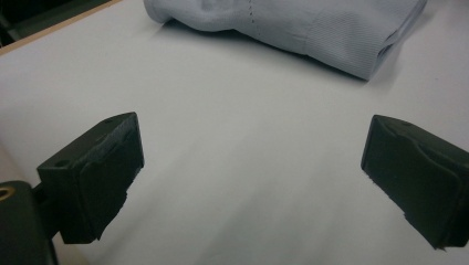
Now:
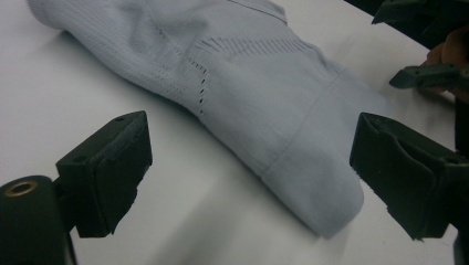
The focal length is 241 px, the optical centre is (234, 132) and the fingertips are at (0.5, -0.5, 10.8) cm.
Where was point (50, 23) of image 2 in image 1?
[157, 16]
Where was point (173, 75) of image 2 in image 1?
[230, 11]
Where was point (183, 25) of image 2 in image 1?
out of view
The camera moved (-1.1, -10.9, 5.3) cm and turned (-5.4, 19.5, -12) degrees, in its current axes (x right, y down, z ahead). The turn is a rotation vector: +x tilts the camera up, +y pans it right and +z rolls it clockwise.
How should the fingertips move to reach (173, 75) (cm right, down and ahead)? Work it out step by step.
Same point in image 1: (230, 11)
Lens distortion: small
Without the rotation = (230, 11) rotated by (5.4, -19.5, 12) degrees = (174, -33)
Parallax in y = -33 − 75 = -108 px
Pixels from centre = -33 − 132 = -165 px
Depth = (focal length × move down − pixels from centre × move ahead) / parallax = (241 × (-10.9) − (-165) × 5.3) / (-108) = (-2626.9 − (-874.5)) / (-108) = -1752.4 / (-108) = 16.2 cm
Right of the camera = (x − centre x) × depth / focal length = (173 − 234) × 16.2 / 241 = -4.1 cm
Down from the camera = (y − centre y) × depth / focal length = (75 − 132) × 16.2 / 241 = -3.8 cm
Offset = (right, down, depth) − fingertips = (-4.1, -3.8, 16.2) − (0.5, -0.5, 10.8) = (-4.6, -3.3, 5.4) cm
Between the fingers? no
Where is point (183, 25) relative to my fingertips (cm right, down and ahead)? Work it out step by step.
Same point in image 1: out of view, so can't triangulate
Depth ≈ 16.8 cm
Right of the camera = (x − centre x) × depth / focal length = (183 − 234) × 16.8 / 241 = -3.6 cm
Down from the camera = (y − centre y) × depth / focal length = (25 − 132) × 16.8 / 241 = -7.5 cm
Offset = (right, down, depth) − fingertips = (-3.6, -7.5, 16.8) − (0.5, -0.5, 10.8) = (-4.1, -7.0, 6.0) cm
Between the fingers? no
